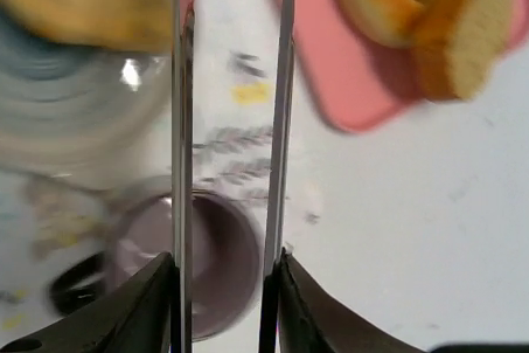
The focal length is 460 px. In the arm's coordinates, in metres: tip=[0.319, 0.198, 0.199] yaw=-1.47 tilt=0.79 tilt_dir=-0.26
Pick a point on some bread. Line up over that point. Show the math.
Bread: at (461, 35)
Going straight down, the gripper lands at: (150, 196)
Error right in the picture ~ 0.193 m
Error up in the picture ~ 0.108 m
Picture right, in the arm's axes = (cos(yaw), sin(yaw)) = (cos(-1.47), sin(-1.47)) = (0.101, -0.995)
Picture up, in the arm's axes = (-sin(yaw), cos(yaw)) = (0.995, 0.101)
Move = error right * picture right + error up * picture up = 0.193 * (0.101, -0.995) + 0.108 * (0.995, 0.101) = (0.127, -0.181) m
Target = tip + move = (0.319, 0.198) + (0.127, -0.181) = (0.446, 0.017) m
Length of the move = sqrt(0.127**2 + (-0.181)**2) = 0.221 m
Lined up before the move (within 0.02 m)? 0.221 >= 0.02, so no
